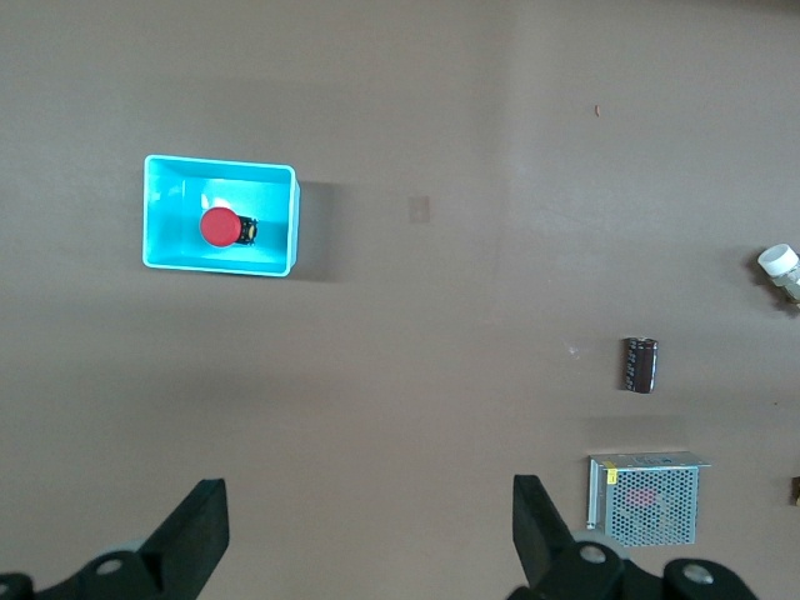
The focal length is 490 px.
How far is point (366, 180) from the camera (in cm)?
54.5
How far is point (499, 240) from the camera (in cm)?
55.9
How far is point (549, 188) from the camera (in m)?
0.555
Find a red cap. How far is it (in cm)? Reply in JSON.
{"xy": [220, 225], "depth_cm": 46.8}
